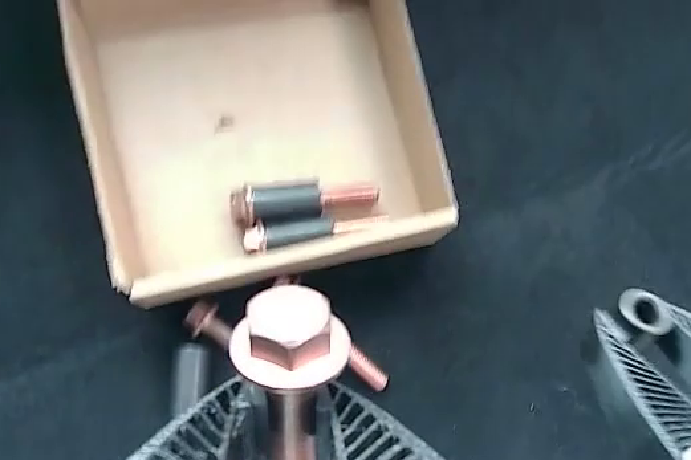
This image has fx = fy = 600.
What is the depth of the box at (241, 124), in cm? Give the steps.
Actual span ≈ 15.9 cm
Endpoints: (88, 156), (424, 86)
Span in the image = sqrt((424 - 88)^2 + (156 - 86)^2) = 343 px
Depth = focal length * actual span / span in the image = 600 * 15.9 / 343 = 27.8 cm
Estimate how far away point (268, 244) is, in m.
0.280
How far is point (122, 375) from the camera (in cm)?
27.7
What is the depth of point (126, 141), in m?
0.290
